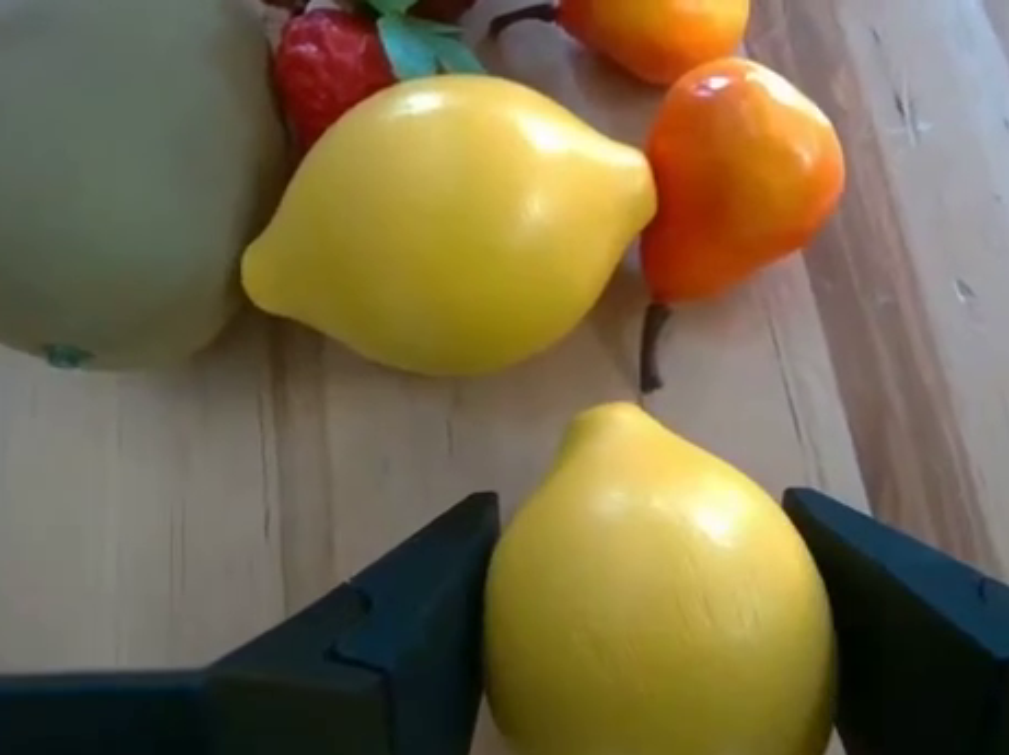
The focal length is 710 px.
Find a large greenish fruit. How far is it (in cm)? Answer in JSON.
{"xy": [86, 160], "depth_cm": 8.8}
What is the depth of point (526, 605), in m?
0.076
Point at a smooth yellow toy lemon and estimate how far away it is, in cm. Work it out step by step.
Pixel: (662, 631)
Edges: (486, 595), (824, 595)
Apparent size = 824 - 486 = 338 px
Actual size ≈ 3.7 cm
Depth = focal length × actual size / apparent size = 710 × 3.7 / 338 = 7.8 cm
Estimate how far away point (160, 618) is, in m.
0.103
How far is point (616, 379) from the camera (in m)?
0.106
